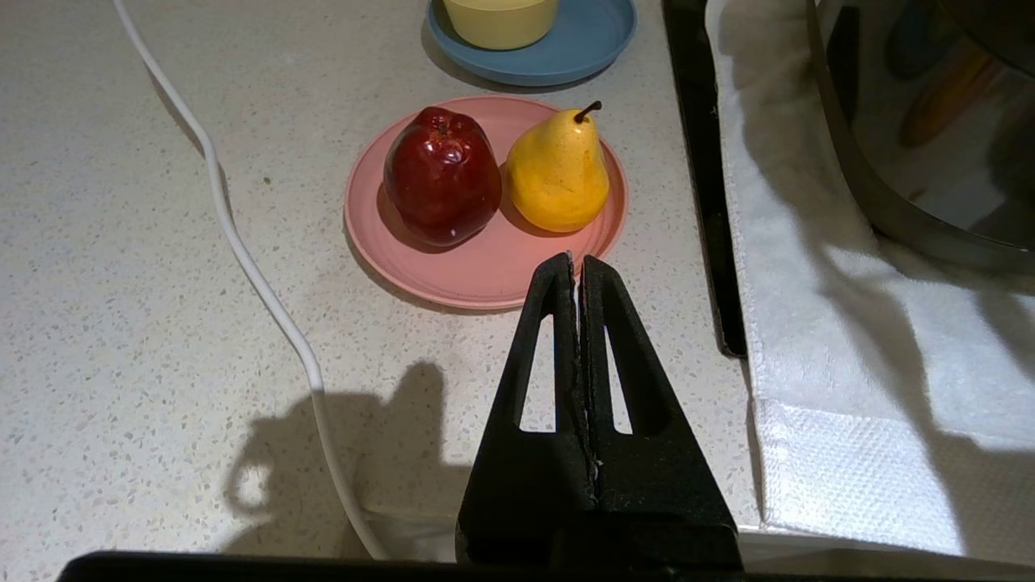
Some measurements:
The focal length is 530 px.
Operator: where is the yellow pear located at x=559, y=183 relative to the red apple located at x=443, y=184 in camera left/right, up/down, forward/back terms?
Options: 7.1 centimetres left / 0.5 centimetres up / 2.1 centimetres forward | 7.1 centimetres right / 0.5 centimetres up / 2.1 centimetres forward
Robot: 7.1 centimetres right / 0.5 centimetres up / 2.1 centimetres forward
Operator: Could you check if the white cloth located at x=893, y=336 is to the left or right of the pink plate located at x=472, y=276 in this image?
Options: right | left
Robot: right
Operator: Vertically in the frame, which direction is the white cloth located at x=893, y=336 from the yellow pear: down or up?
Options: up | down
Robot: down
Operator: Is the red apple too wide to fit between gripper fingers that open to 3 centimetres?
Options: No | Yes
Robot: Yes
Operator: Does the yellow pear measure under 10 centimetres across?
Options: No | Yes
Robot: Yes
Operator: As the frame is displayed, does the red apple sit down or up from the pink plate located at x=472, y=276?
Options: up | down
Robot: up
